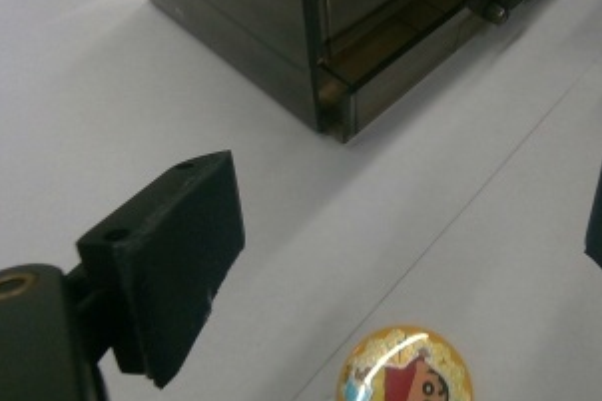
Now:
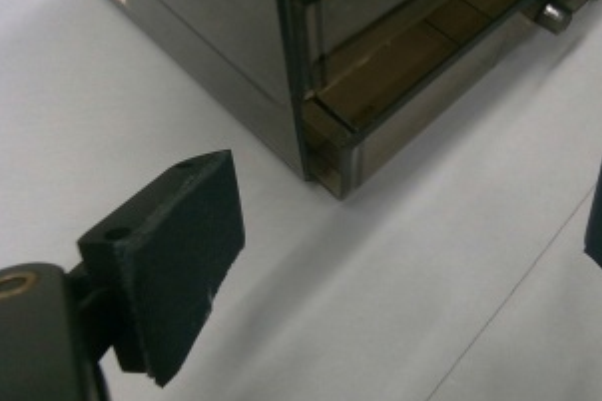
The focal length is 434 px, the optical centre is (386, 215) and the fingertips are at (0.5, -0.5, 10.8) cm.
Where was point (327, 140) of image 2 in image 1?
[333, 105]
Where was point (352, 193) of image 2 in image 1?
[352, 138]
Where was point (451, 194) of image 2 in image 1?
[425, 139]
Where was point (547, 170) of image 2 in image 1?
[496, 122]
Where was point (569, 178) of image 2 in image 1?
[512, 127]
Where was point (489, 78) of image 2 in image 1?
[451, 61]
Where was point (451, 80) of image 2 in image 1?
[419, 57]
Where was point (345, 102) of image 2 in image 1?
[344, 68]
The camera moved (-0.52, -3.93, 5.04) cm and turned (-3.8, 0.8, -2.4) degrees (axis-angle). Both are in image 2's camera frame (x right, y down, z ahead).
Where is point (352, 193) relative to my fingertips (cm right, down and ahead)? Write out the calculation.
Same point in image 1: (352, 138)
Lens distortion: small
Corrected for the turn = (352, 138) rotated by (3.8, -0.8, 2.4) degrees = (349, 106)
Parallax in y = 106 - 193 = -87 px
Pixels from centre = 106 - 215 = -109 px
Depth = (focal length * move down - pixels from centre * move ahead) / parallax = (434 * (-3.93) - (-109) * 5.04) / (-87) = (-1705.62 - (-549.36)) / (-87) = -1156.26 / (-87) = 13.3 cm
Right of the camera = (x - centre x) * depth / focal length = (352 - 386) * 13.3 / 434 = -1.0 cm
Down from the camera = (y - centre y) * depth / focal length = (193 - 215) * 13.3 / 434 = -0.7 cm
Offset = (right, down, depth) - fingertips = (-1.0, -0.7, 13.3) - (0.5, -0.5, 10.8) = (-1.5, -0.2, 2.5) cm
Between the fingers? no
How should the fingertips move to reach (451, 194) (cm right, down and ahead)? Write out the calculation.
Same point in image 1: (425, 139)
Lens distortion: small
Corrected for the turn = (425, 139) rotated by (3.8, -0.8, 2.4) degrees = (423, 111)
Parallax in y = 111 - 194 = -83 px
Pixels from centre = 111 - 215 = -104 px
Depth = (focal length * move down - pixels from centre * move ahead) / parallax = (434 * (-3.93) - (-104) * 5.04) / (-83) = (-1705.62 - (-524.16)) / (-83) = -1181.46 / (-83) = 14.2 cm
Right of the camera = (x - centre x) * depth / focal length = (451 - 386) * 14.2 / 434 = 2.1 cm
Down from the camera = (y - centre y) * depth / focal length = (194 - 215) * 14.2 / 434 = -0.7 cm
Offset = (right, down, depth) - fingertips = (2.1, -0.7, 14.2) - (0.5, -0.5, 10.8) = (1.6, -0.2, 3.4) cm
Between the fingers? no
